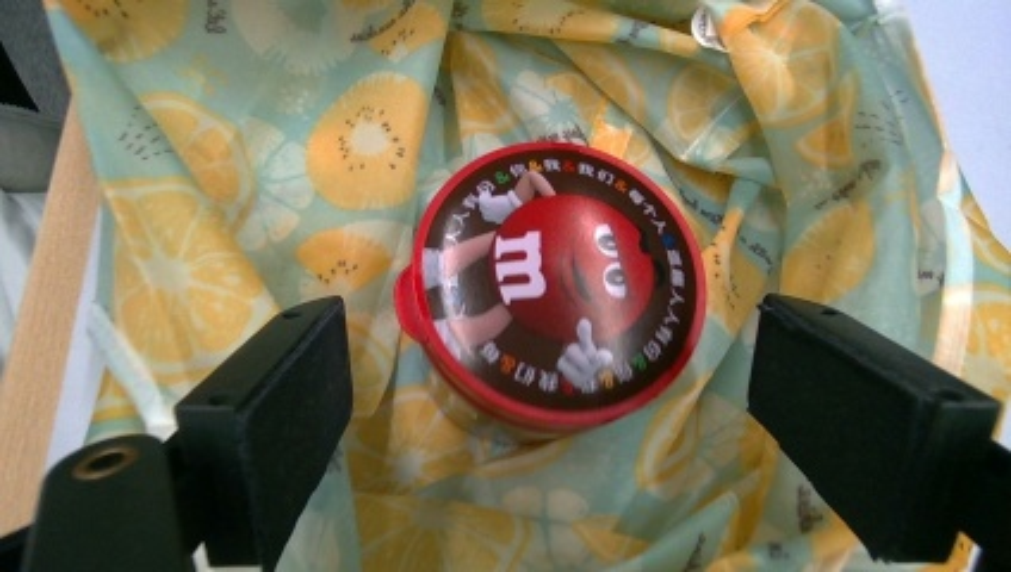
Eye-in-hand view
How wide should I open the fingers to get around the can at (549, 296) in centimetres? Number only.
6.2
